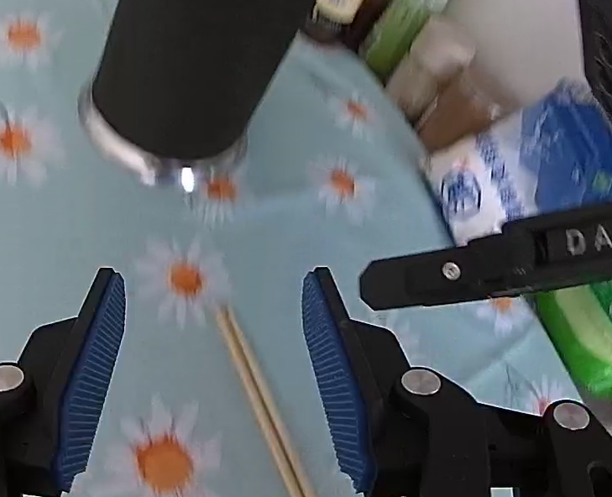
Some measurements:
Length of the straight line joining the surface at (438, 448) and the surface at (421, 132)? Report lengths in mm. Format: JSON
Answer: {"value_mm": 433}
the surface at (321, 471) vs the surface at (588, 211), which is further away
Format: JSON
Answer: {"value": "surface at (321, 471)"}
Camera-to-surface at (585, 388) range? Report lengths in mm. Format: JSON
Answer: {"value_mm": 400}
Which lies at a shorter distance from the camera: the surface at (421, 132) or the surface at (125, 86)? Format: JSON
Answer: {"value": "surface at (125, 86)"}
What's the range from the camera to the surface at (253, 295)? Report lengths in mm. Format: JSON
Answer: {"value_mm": 301}
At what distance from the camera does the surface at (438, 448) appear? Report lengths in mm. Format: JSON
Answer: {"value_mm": 68}
